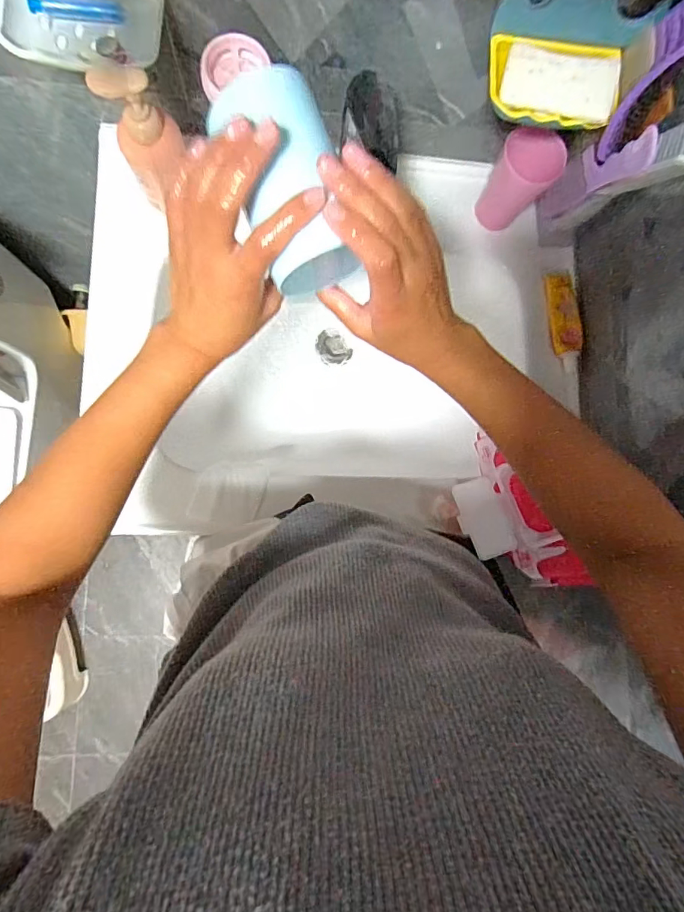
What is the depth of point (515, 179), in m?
0.525
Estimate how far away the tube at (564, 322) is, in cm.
59.5
